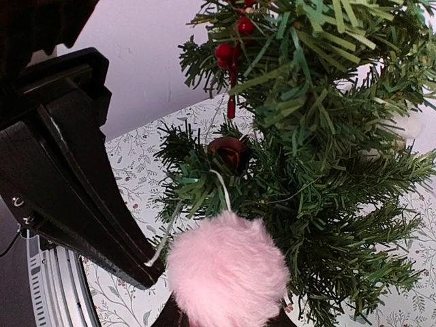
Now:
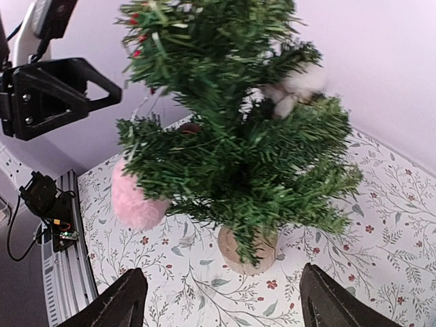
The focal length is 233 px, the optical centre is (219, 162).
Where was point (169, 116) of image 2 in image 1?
[176, 101]
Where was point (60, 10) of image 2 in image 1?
moved
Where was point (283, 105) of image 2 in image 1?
[375, 150]
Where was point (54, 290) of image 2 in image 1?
[42, 294]
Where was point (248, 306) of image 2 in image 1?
out of view
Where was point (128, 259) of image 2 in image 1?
hidden
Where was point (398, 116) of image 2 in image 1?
[420, 139]
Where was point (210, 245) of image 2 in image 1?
hidden
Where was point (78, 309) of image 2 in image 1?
[71, 320]
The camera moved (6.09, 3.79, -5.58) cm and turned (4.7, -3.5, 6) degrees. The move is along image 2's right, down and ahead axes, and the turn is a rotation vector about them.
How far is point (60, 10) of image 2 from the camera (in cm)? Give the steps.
In image 1: it moved, so can't triangulate
Estimated depth ≈ 14.5 cm
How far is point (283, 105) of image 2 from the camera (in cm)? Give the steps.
In image 1: (375, 150)
Lens distortion: too large to triangulate
Estimated depth ≈ 18.5 cm
